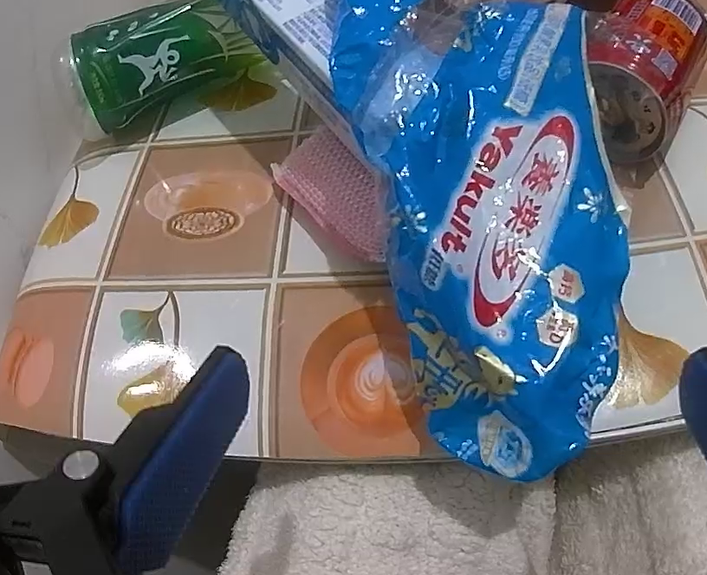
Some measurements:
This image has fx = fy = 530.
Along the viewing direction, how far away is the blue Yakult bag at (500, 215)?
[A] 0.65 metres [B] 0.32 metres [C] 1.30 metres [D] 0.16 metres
D

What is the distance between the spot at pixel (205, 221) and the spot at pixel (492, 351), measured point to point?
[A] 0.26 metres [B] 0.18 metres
B

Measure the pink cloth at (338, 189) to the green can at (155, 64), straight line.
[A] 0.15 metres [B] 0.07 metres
A

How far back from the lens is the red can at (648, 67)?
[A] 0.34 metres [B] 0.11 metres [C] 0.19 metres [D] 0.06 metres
C

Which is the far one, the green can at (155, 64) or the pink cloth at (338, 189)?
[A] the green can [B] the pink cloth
A

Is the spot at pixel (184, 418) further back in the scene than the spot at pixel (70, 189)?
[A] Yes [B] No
B

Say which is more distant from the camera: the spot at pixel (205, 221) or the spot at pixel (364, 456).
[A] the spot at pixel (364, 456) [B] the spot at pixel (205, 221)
B

